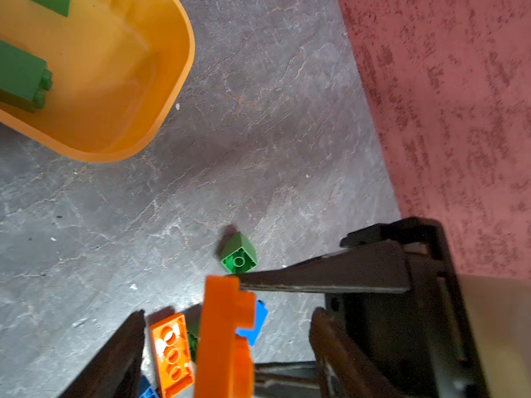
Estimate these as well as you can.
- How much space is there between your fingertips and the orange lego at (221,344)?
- 0.016 m
